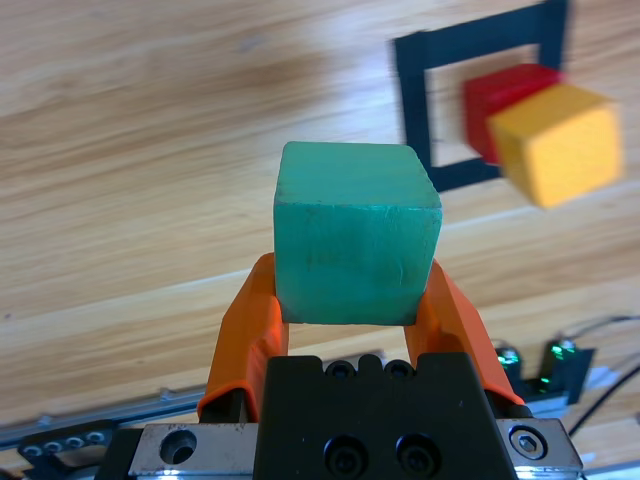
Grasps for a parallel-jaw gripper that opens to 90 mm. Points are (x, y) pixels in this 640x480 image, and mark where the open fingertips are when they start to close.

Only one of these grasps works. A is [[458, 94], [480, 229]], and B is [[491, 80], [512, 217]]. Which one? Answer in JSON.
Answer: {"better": "B", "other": "slips"}

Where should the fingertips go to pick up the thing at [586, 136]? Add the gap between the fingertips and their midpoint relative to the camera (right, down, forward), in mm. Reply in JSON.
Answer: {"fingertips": [[482, 200], [582, 52]], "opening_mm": 82, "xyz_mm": [108, -57, 201]}

